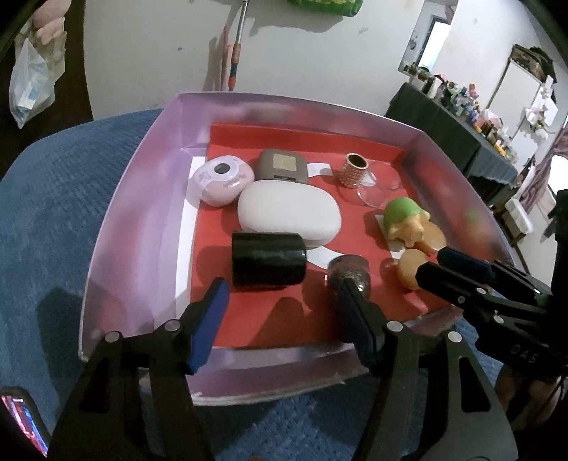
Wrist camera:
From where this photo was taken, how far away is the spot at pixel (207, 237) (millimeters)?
161
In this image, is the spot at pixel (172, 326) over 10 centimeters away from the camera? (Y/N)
N
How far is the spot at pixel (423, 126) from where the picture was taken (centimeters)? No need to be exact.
99
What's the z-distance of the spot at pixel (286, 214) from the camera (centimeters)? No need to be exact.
16
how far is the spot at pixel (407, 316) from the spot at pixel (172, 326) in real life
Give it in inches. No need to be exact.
7
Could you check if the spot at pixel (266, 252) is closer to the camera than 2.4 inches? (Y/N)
N
